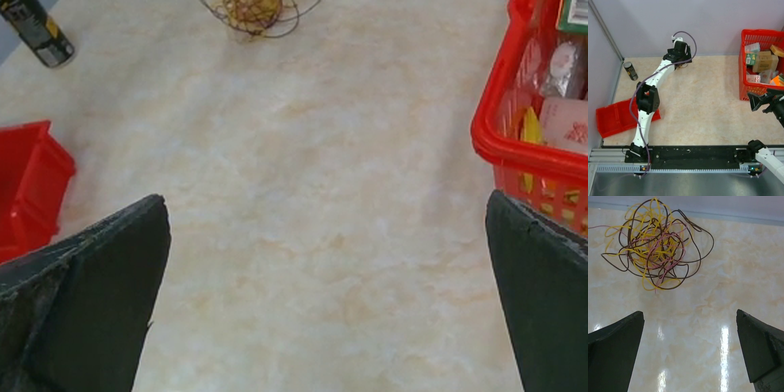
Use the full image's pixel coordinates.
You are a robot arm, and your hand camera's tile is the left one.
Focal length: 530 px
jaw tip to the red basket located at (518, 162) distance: 8.9in.
